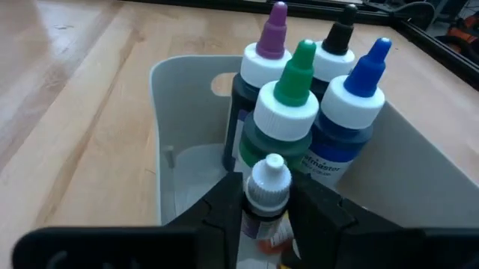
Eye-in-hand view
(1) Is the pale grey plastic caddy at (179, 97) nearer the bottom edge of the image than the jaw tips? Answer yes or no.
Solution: No.
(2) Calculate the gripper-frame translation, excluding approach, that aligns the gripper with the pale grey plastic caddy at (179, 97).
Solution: Translate 52 mm to the left and 22 mm up.
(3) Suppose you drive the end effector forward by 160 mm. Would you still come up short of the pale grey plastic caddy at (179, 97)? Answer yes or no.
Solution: no
